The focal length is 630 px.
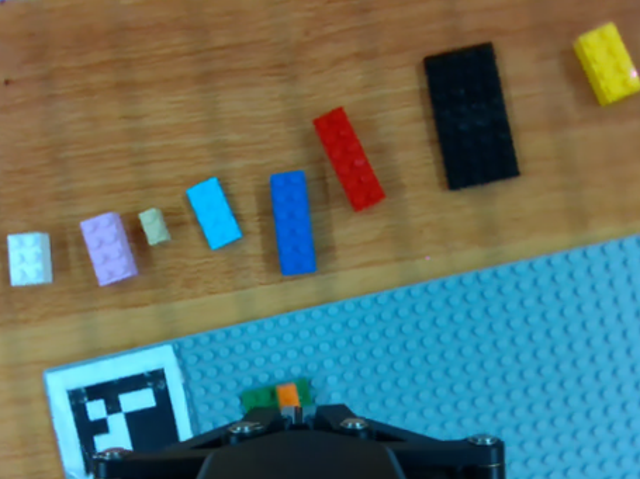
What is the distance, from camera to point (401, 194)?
0.995ft

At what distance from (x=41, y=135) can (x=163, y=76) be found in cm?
6.9

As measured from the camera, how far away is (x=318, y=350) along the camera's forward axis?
0.30m

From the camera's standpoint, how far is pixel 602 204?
11.64 inches

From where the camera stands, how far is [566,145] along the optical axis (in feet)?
0.98

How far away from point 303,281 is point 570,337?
125 mm

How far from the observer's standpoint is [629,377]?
0.29 meters

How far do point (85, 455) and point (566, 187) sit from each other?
0.863 ft

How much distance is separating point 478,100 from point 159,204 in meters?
0.16

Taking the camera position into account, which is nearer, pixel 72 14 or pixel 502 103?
pixel 502 103

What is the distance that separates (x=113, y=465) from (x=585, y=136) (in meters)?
0.26

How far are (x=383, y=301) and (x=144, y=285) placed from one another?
0.386 ft

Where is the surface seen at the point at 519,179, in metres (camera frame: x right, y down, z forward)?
(0.093, -0.028, 0.299)

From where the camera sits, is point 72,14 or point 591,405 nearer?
point 591,405

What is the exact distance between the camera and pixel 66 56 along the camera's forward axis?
0.32 metres

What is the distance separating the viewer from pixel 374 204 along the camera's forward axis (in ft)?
0.99

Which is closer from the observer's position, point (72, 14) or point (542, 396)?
point (542, 396)

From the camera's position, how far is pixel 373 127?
30.5 centimetres

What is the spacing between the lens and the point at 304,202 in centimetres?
29.7

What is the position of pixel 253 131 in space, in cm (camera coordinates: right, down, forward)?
(-3.2, -5.3, 31.0)

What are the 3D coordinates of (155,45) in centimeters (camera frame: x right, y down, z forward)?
(-8.1, -9.6, 31.5)
